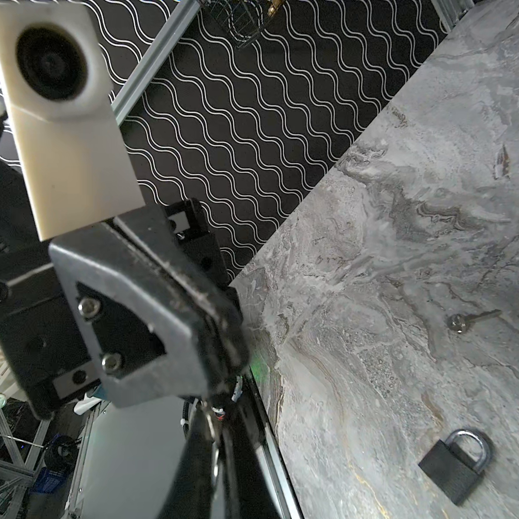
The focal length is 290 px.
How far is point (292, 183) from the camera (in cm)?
68.3
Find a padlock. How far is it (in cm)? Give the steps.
Position in the image: (446, 463)
Endpoints: (437, 485), (483, 433)
Span in the image = √((483 − 437)² + (485 − 433)²) = 69 px
Physical span ≈ 5.3 cm
Distance = focal length × physical span ÷ span in the image = 290 × 5.3 ÷ 69 = 22.3 cm
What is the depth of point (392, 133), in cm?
52.2
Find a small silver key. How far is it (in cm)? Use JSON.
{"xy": [460, 322], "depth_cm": 28.6}
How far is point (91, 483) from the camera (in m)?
0.64
